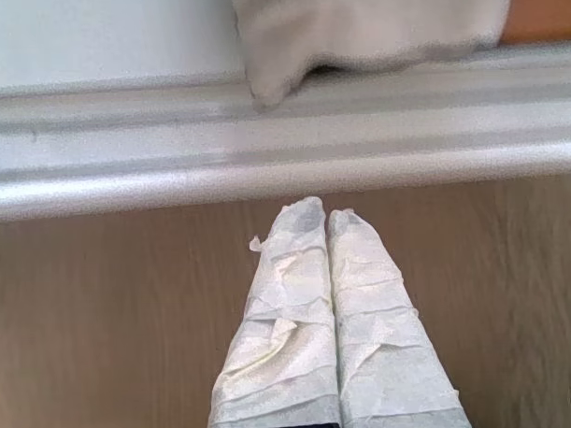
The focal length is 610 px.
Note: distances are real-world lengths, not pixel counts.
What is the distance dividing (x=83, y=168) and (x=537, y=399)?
561 millimetres

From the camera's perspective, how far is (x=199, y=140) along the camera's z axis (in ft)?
1.81

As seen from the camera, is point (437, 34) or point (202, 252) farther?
point (202, 252)

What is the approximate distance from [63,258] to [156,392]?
0.17 meters

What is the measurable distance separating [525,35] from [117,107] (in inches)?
13.54

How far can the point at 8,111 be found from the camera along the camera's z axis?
0.51 meters

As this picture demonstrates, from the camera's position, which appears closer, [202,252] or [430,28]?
[430,28]

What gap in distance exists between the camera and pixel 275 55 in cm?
43.7

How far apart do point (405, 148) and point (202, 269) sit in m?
0.23

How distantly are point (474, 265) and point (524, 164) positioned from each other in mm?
124

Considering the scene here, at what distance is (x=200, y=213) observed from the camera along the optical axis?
614mm

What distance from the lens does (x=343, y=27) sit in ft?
1.44

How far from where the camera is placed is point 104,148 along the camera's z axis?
0.53 metres

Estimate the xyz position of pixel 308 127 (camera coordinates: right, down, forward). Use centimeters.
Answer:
(2.1, -8.0, 57.2)

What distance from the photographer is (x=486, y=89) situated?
606mm

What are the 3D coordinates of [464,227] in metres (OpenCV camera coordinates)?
(0.196, 0.015, 0.676)

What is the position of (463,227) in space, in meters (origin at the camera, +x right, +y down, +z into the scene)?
(0.194, 0.015, 0.676)

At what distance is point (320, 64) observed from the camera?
0.45 m

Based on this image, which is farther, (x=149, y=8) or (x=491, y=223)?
(x=491, y=223)

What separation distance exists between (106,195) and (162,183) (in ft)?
0.17

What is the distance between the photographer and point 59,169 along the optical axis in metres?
0.53
